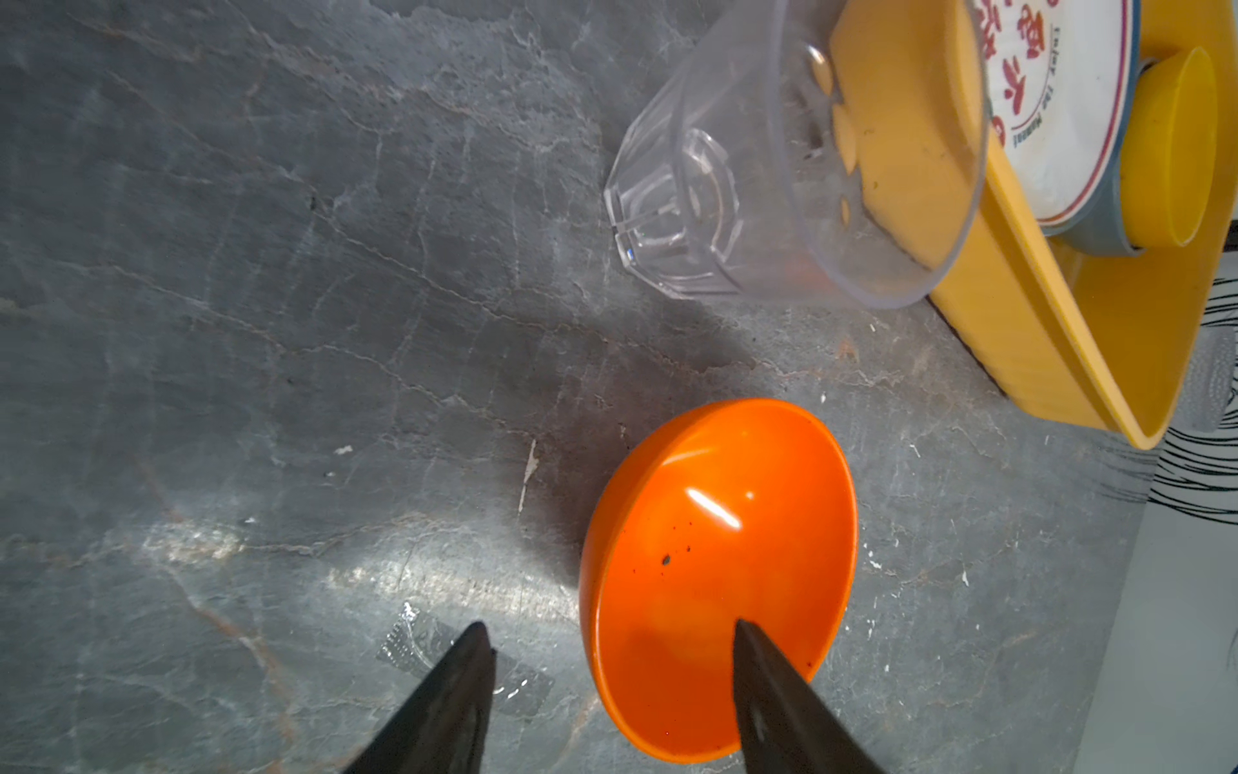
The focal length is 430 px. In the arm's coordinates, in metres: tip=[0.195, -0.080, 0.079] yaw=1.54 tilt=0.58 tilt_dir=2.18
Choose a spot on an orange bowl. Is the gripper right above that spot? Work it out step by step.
Orange bowl: at (724, 530)
Going straight down, the gripper lands at: (514, 514)
Error right in the picture ≈ 0.090 m
Error up in the picture ≈ -0.018 m
Picture right, in the arm's axes = (cos(yaw), sin(yaw)) = (cos(1.54), sin(1.54)) = (0.031, 1.000)
Picture up, in the arm's axes = (-sin(yaw), cos(yaw)) = (-1.000, 0.031)
Move = error right · picture right + error up · picture up = 0.090 · (0.031, 1.000) + (-0.018) · (-1.000, 0.031) = (0.021, 0.089) m
Target = tip + move = (0.195, -0.080) + (0.021, 0.089) = (0.216, 0.009) m
Length of the move = √(0.021² + 0.089²) = 0.091 m
Lined up (within 0.02 m)? 0.091 ≥ 0.02, so no
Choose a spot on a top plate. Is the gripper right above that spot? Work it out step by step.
Top plate: at (1059, 46)
Going straight down, the gripper lands at: (514, 514)
Error right in the picture ≈ 0.317 m
Error up in the picture ≈ 0.217 m
Picture right, in the arm's axes = (cos(yaw), sin(yaw)) = (cos(1.54), sin(1.54)) = (0.031, 1.000)
Picture up, in the arm's axes = (-sin(yaw), cos(yaw)) = (-1.000, 0.031)
Move = error right · picture right + error up · picture up = 0.317 · (0.031, 1.000) + 0.217 · (-1.000, 0.031) = (-0.207, 0.324) m
Target = tip + move = (0.195, -0.080) + (-0.207, 0.324) = (-0.012, 0.244) m
Length of the move = √((-0.207)² + 0.324²) = 0.384 m
Lined up (within 0.02 m)? 0.384 ≥ 0.02, so no
